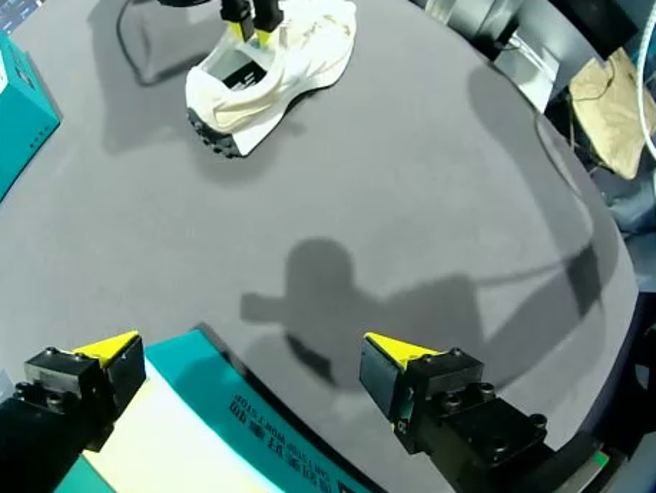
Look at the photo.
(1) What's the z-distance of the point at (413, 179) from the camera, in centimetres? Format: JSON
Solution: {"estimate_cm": 35.9}
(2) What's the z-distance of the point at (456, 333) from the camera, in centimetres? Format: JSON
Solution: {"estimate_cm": 33.9}
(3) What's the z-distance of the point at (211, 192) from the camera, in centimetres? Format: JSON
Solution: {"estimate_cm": 33.2}
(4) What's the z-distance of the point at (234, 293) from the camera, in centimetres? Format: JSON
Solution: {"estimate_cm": 31.9}
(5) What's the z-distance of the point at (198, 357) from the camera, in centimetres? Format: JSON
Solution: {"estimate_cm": 25.1}
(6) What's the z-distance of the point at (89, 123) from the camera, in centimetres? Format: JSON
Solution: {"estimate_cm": 32.5}
